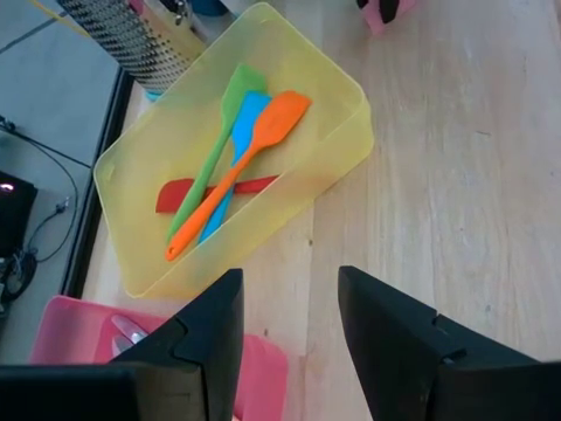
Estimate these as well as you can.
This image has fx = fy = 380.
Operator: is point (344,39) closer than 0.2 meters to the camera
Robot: nope
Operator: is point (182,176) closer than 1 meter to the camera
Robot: yep
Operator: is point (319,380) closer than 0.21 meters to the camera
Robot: nope
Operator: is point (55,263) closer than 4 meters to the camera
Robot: yep
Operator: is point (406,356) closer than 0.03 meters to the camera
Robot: nope
